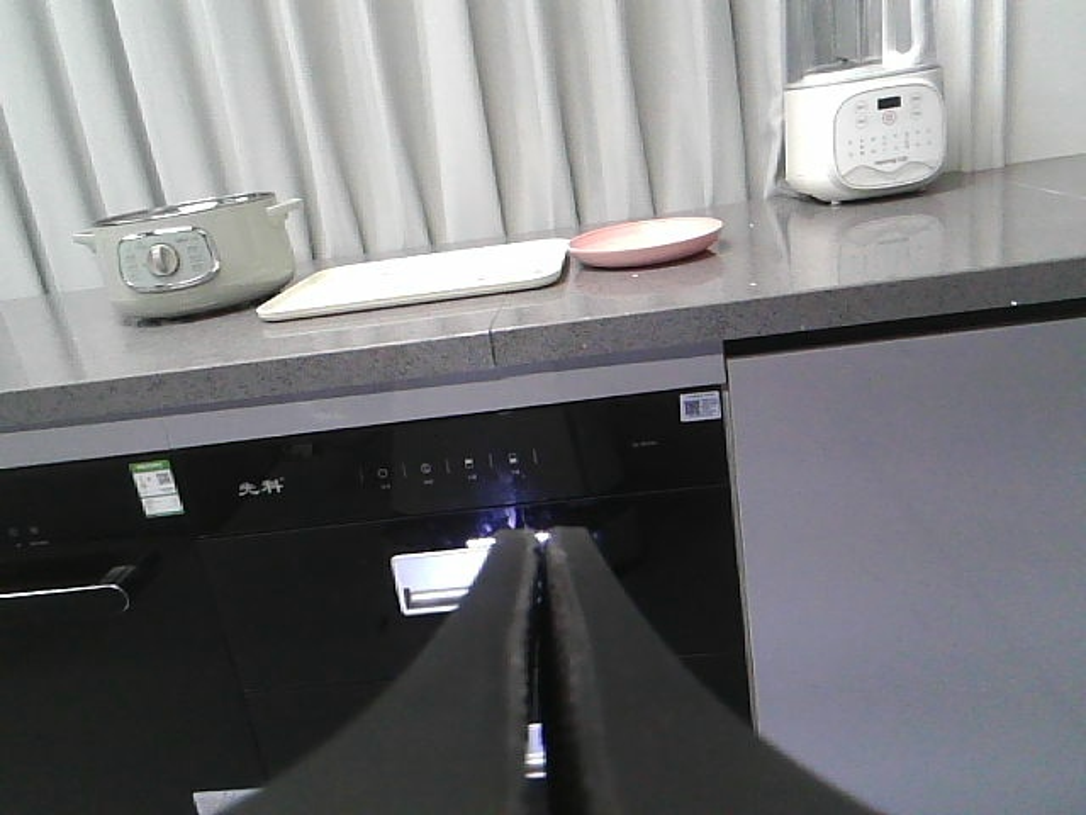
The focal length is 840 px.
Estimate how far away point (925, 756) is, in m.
0.977
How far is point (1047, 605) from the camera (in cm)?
90.0
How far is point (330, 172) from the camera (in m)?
1.423
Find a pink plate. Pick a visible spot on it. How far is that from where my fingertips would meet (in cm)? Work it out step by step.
Where the fingertips would meet: pixel (543, 591), depth ≈ 12.0 cm
Pink plate: pixel (703, 230), depth ≈ 108.5 cm
Ahead = object depth - fingertip depth = 108.5 - 12.0 = 96.5 cm
Right of the fingertips ≈ 20.7 cm
Down from the fingertips ≈ -22.6 cm
Total distance = √(ahead² + right² + down²) = √(96.5² + 20.7² + (-22.6)²) = 101.2 cm
